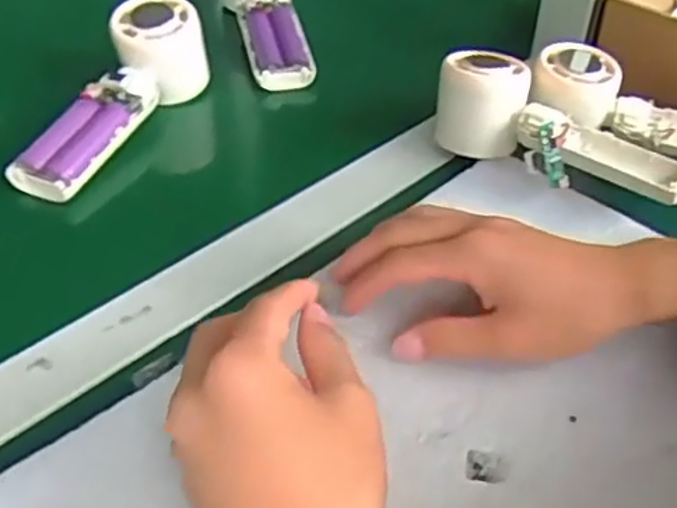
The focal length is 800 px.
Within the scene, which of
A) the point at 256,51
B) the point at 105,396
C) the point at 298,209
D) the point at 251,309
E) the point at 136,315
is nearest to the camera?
the point at 251,309

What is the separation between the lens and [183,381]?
0.29 metres

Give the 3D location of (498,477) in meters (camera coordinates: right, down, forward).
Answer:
(0.070, 0.098, 0.346)

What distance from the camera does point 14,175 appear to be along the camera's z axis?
490 millimetres

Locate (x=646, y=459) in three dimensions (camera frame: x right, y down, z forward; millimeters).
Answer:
(139, 93, 350)

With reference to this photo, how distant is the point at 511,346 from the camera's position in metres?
0.37

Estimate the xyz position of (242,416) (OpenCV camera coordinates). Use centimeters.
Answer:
(-3.2, 5.5, 27.5)

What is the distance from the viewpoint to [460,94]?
48.7 centimetres

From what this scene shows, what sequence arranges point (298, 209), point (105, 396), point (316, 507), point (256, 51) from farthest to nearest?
1. point (256, 51)
2. point (298, 209)
3. point (105, 396)
4. point (316, 507)

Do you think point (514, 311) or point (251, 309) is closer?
point (251, 309)

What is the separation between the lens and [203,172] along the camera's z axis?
0.60 metres

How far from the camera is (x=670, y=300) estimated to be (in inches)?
14.26

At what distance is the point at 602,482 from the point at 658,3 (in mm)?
453

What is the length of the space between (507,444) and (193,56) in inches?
13.25

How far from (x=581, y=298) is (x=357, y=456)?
0.14m

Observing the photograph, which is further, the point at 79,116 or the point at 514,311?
the point at 79,116

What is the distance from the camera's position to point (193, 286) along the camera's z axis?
436 mm

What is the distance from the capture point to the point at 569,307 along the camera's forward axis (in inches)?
14.35

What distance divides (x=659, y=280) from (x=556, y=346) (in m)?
0.06

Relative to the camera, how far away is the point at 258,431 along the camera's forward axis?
0.896ft

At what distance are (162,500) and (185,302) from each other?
4.93 inches

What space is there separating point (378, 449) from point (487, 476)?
90 millimetres

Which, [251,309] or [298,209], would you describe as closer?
[251,309]
